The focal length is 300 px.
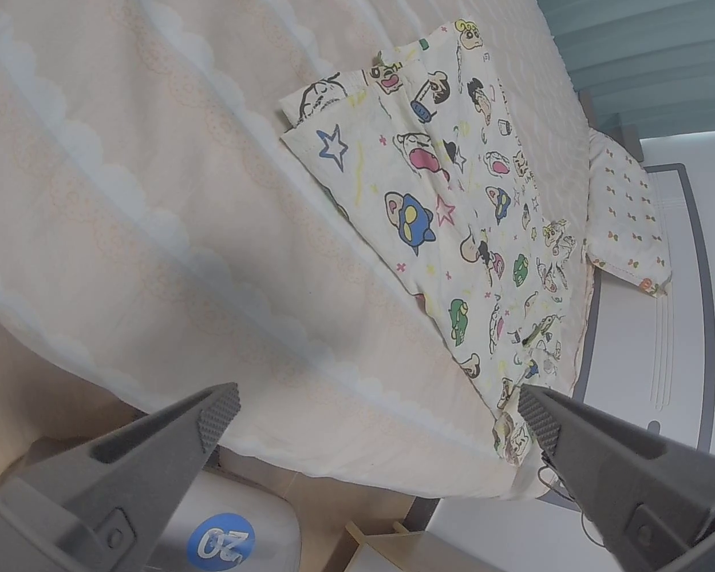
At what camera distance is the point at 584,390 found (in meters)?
0.806

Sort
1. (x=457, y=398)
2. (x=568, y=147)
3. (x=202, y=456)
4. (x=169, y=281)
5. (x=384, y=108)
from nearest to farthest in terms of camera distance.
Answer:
(x=202, y=456)
(x=169, y=281)
(x=384, y=108)
(x=457, y=398)
(x=568, y=147)

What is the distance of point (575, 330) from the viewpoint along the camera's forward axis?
720 millimetres

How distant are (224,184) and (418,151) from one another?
0.157 meters

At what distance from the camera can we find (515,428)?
1.285 ft

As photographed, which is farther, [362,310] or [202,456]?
[362,310]

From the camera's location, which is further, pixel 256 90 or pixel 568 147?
pixel 568 147

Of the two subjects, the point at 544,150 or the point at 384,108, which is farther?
the point at 544,150

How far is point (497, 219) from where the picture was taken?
33.3cm

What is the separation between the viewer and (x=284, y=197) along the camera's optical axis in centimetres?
16.4

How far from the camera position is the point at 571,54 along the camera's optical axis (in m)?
0.949

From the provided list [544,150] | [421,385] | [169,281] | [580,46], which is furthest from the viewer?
[580,46]

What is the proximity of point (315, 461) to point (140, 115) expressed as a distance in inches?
9.47

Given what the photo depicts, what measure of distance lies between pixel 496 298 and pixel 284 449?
261 mm

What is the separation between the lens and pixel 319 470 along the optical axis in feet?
0.698

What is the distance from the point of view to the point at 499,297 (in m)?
0.323

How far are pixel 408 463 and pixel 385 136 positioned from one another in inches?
11.35

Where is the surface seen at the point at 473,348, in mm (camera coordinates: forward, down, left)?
(300, 68, -121)

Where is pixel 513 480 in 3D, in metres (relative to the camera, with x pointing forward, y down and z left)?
(0.474, 0.379, -0.285)

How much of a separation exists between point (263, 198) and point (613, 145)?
1408 millimetres

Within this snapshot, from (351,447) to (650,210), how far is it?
1362 mm

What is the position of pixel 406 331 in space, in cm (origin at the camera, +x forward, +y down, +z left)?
(24.1, 3.8, -3.9)

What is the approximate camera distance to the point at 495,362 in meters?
0.331
